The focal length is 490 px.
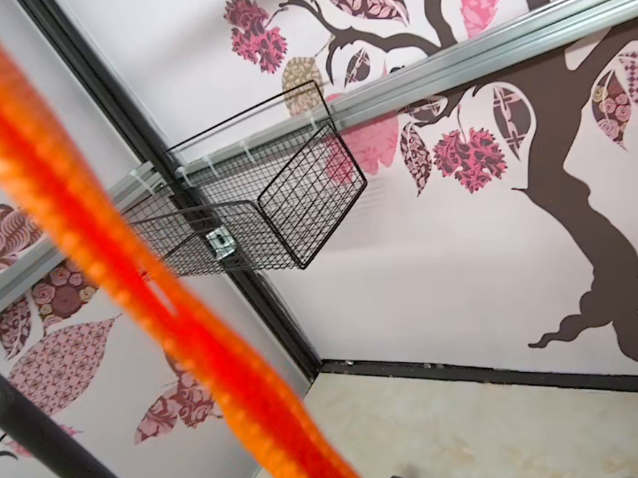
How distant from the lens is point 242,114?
65.6 centimetres

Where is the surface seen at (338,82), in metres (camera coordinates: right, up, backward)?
(0.027, 0.172, -0.575)

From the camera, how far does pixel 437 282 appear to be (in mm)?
689

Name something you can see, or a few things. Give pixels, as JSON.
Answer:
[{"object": "strap", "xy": [90, 212]}]

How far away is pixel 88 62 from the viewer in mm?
764

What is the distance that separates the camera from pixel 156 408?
794 mm

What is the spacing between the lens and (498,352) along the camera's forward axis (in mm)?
699

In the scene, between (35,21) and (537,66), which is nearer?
(537,66)

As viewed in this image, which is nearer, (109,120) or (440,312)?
(440,312)

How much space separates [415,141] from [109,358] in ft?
1.719

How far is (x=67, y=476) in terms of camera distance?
0.376m

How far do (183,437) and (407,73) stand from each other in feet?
2.059

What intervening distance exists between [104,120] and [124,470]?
1.576 ft

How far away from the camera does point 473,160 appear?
0.550 metres

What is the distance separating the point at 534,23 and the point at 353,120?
22.4cm

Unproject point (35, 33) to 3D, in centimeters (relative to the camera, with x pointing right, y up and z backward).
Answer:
(-38.4, 26.7, -74.6)

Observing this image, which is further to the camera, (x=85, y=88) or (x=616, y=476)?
(x=85, y=88)

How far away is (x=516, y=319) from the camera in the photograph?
0.650 m
